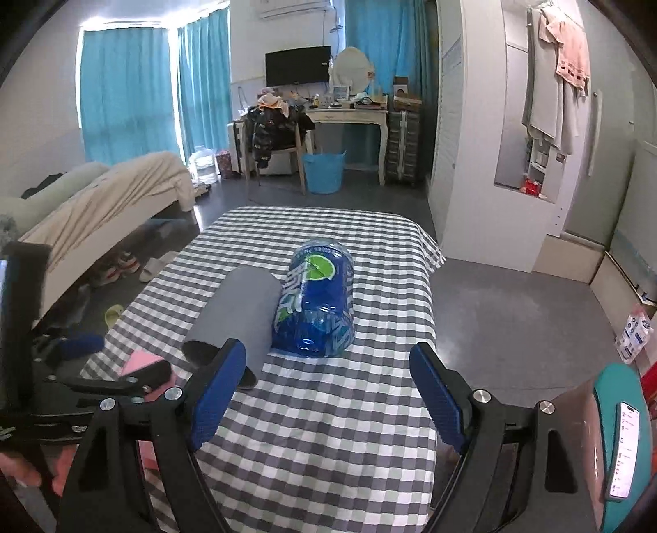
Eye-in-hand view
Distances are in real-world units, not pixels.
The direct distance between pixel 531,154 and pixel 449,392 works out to 127.6 centimeters.
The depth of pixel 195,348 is 19.3 centimeters.
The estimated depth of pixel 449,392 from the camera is 7.3 centimeters.
